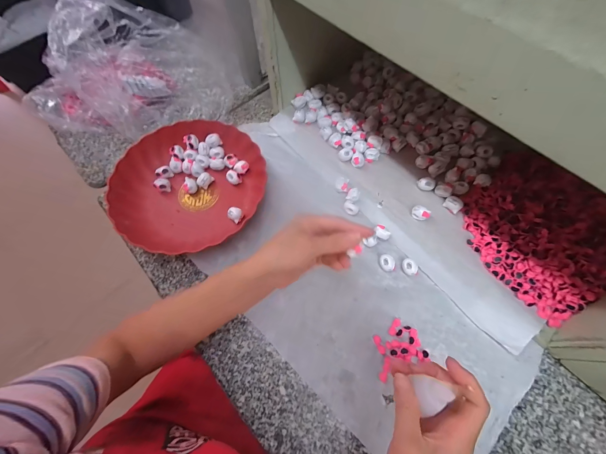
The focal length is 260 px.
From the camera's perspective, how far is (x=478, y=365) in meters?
0.351

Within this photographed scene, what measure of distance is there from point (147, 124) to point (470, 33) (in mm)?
533

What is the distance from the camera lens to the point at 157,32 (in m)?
0.507

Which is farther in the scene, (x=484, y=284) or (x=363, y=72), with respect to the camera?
(x=363, y=72)

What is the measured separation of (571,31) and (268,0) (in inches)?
12.79

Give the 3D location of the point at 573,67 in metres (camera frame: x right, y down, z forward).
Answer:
(0.170, -0.100, 0.165)

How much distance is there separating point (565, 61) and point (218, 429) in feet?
1.633

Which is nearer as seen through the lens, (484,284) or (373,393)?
(373,393)

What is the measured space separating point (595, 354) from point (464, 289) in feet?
0.455

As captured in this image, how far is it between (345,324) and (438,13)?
0.349 metres

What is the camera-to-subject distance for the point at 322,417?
0.332 meters

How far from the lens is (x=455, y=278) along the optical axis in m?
0.394

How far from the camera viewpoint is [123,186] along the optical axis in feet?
1.426

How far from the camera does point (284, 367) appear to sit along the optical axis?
1.161 ft

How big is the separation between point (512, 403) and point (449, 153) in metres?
0.368

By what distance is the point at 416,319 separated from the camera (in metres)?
0.372

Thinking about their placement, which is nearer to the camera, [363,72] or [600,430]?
[600,430]

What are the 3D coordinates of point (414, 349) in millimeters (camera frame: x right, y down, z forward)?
(149, 164, 354)

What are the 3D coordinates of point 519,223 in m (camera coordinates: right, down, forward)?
(0.324, -0.006, 0.393)

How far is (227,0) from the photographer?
1.396 feet

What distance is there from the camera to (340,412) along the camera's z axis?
13.11 inches
